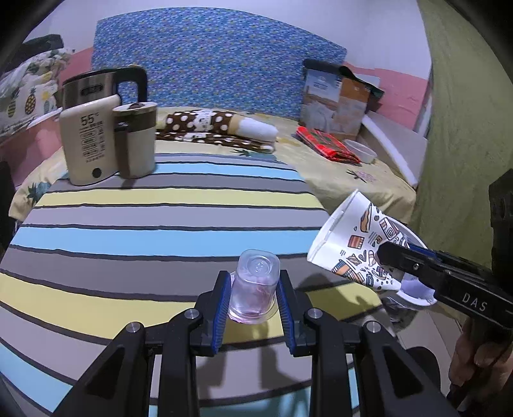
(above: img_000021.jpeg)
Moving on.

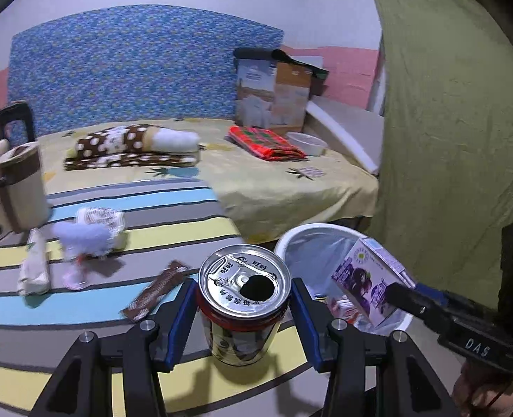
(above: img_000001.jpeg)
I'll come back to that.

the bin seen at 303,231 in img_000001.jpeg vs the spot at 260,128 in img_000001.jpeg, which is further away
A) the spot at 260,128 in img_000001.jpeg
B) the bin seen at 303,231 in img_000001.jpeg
A)
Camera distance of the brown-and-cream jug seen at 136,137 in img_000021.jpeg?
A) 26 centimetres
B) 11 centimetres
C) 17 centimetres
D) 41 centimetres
A)
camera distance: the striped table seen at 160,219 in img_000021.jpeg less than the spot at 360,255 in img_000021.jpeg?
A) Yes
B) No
B)
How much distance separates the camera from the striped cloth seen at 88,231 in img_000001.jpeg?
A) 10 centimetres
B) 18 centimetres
B)
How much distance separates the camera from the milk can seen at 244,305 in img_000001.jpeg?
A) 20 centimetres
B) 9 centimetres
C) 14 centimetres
B)
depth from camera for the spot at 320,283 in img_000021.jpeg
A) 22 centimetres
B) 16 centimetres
A)
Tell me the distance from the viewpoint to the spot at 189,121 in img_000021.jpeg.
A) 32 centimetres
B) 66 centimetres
B)
